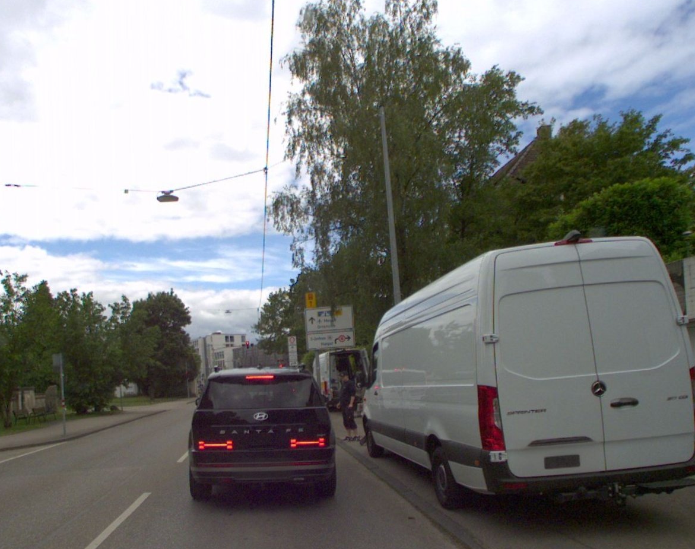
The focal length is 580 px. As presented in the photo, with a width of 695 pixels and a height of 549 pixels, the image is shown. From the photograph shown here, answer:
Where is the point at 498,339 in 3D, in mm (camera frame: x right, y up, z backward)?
(1304, -602, -5417)

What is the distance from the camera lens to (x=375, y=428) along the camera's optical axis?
32.0 ft

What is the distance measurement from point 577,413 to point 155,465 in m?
7.38

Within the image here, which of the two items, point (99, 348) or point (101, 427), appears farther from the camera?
point (99, 348)

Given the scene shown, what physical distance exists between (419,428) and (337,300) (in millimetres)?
19906

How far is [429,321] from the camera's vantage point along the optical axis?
6958 millimetres

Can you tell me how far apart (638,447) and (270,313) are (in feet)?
192

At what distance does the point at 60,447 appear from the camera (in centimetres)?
1516

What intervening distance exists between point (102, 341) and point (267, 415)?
29.6 metres

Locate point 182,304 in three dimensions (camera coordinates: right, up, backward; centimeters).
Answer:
(-1789, -309, -6040)

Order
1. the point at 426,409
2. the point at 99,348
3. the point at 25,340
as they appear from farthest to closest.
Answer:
1. the point at 99,348
2. the point at 25,340
3. the point at 426,409

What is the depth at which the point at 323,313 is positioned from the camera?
24357 millimetres

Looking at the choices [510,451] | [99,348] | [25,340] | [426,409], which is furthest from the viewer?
[99,348]

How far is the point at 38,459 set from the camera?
12.2m

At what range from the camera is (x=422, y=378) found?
7050 millimetres

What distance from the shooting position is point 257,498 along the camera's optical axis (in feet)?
20.8

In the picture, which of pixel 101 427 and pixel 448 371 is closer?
pixel 448 371

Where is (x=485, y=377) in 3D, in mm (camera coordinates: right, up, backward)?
(1186, -923, -5313)

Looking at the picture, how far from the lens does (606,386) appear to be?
5.37 metres

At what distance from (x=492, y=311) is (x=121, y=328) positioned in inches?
1302

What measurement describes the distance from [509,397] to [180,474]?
583 centimetres

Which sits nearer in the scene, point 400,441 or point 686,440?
point 686,440

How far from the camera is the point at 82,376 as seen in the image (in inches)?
1223
